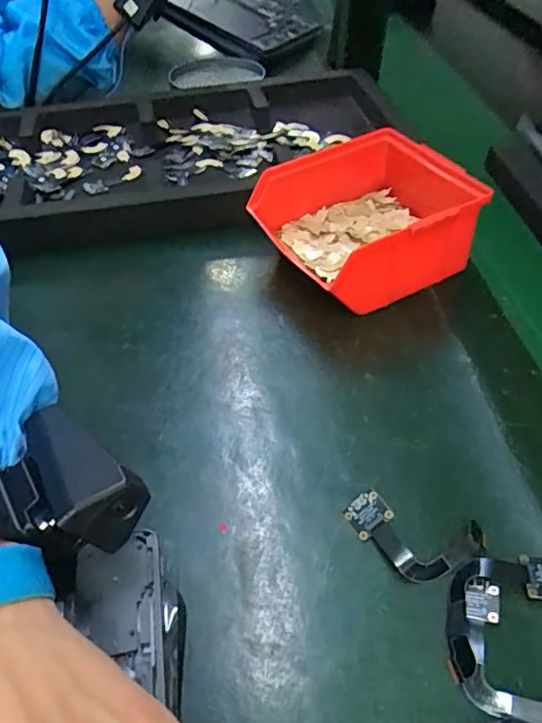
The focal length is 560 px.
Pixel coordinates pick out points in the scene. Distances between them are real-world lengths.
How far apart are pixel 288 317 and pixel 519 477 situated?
182 millimetres

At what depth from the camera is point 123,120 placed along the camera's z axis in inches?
22.60

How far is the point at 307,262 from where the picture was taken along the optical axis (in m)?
0.412

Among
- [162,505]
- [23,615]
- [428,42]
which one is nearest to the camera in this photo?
[23,615]

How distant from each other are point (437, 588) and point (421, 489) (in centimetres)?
5.1

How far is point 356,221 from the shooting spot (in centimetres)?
42.7

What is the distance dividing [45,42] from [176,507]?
0.532 m

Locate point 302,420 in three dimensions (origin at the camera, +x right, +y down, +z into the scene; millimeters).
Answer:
(19, 35, 329)

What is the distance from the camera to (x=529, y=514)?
0.283 m

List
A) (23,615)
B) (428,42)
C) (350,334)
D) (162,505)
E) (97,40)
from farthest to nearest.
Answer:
1. (428,42)
2. (97,40)
3. (350,334)
4. (162,505)
5. (23,615)

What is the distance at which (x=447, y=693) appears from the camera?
23.1cm

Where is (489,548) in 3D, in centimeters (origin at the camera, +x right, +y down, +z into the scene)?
(10.6, 9.0, 26.8)

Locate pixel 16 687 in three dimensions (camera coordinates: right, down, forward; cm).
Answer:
(-7.7, 9.9, 16.9)

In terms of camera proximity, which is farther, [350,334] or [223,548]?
[350,334]

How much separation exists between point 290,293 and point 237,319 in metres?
0.047

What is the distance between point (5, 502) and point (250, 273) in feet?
0.876

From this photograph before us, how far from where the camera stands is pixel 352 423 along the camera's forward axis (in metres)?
0.327

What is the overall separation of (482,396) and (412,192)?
7.14 inches

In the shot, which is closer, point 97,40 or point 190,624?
point 190,624

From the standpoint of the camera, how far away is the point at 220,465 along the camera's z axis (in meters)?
0.311

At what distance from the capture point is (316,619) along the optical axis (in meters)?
0.255

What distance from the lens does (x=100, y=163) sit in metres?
0.538

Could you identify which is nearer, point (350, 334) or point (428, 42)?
point (350, 334)
